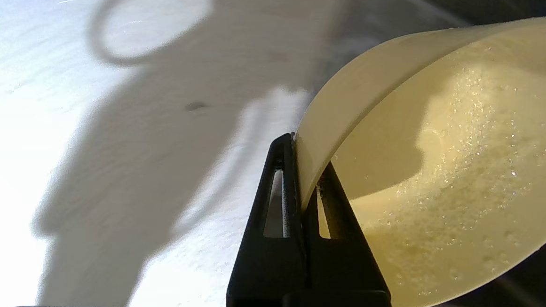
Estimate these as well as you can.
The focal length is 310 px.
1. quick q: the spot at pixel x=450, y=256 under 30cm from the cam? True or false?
True.
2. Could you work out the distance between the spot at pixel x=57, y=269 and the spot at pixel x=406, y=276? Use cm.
31.3cm.
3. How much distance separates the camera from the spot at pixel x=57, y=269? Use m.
0.290m.
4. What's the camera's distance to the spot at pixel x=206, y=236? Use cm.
31.3cm.
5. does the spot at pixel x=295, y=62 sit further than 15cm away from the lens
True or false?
True.
